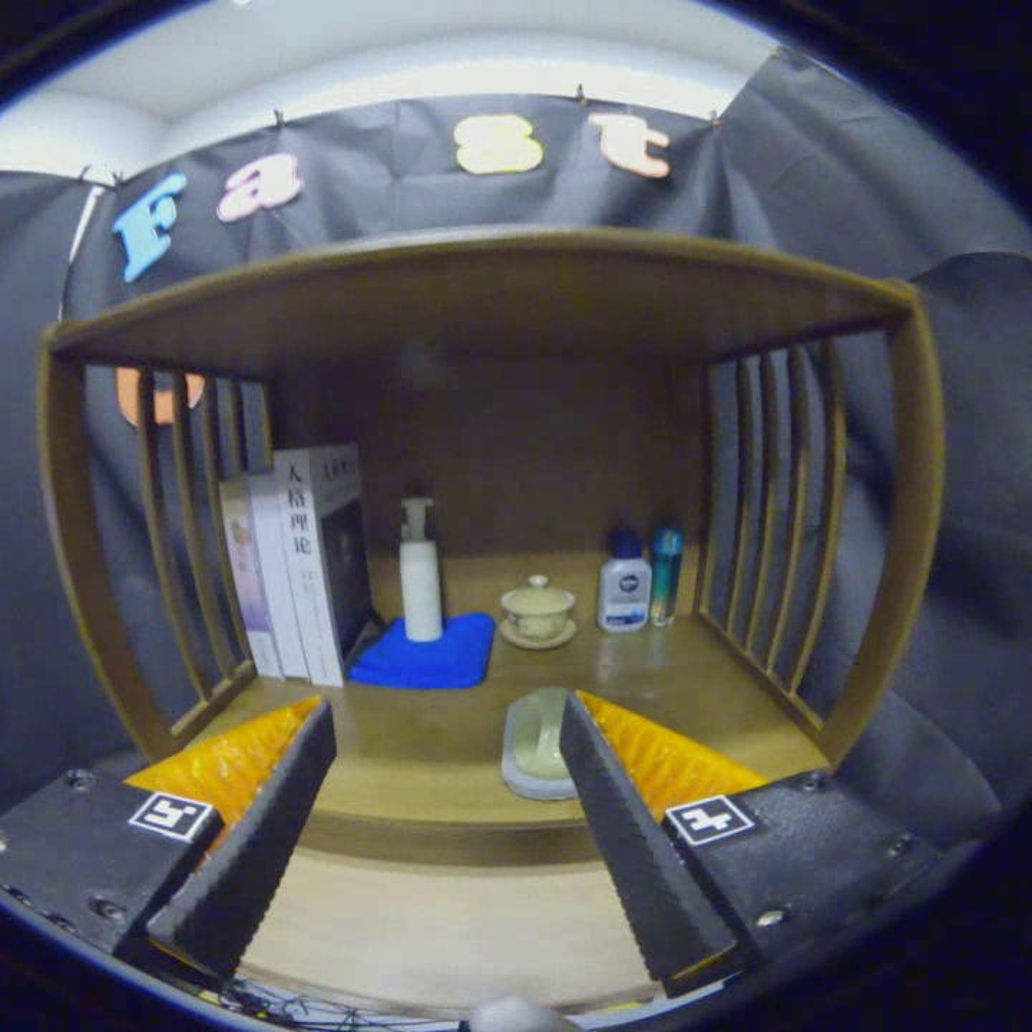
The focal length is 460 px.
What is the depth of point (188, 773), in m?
0.081
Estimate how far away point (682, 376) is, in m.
0.485
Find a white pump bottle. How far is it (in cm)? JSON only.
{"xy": [419, 564], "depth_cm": 51.4}
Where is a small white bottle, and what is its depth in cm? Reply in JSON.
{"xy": [622, 611], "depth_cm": 51.8}
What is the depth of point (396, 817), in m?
0.250
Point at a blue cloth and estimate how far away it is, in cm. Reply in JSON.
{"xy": [399, 664], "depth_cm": 44.6}
